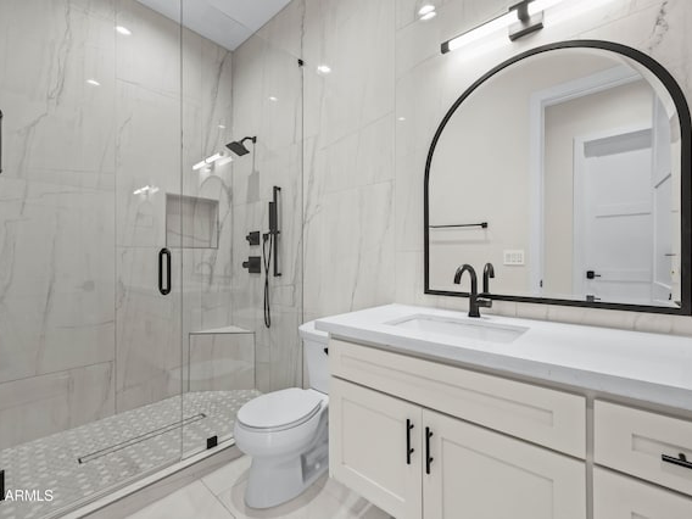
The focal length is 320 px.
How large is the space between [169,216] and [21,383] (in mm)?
1115

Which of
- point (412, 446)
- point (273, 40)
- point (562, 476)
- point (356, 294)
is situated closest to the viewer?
point (562, 476)

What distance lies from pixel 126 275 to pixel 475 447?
7.04 feet

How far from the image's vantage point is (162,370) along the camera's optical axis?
7.24ft

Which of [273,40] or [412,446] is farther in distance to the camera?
[273,40]

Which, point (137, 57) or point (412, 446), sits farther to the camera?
point (137, 57)

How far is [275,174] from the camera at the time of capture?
2.24m

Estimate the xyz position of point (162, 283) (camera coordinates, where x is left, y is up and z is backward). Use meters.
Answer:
(1.16, -0.15, -2.11)

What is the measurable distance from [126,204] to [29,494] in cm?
150

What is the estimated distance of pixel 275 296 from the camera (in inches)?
89.5

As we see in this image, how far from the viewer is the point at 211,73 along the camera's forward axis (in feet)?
7.76

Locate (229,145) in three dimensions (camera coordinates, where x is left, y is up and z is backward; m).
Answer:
(0.77, 0.76, -2.18)

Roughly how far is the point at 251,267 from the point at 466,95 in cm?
161

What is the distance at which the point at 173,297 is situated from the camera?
215 centimetres

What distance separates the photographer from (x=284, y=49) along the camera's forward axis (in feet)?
7.85

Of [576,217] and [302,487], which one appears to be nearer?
[576,217]

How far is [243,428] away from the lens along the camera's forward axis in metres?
1.44

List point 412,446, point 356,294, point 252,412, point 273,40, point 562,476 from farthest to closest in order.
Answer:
point 273,40 → point 356,294 → point 252,412 → point 412,446 → point 562,476

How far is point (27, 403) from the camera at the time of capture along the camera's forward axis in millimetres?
1711

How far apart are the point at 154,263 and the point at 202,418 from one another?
1025 millimetres

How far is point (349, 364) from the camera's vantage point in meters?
1.21

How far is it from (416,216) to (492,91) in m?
0.64

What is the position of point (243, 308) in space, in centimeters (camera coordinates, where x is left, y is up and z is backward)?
(68, -33, -219)
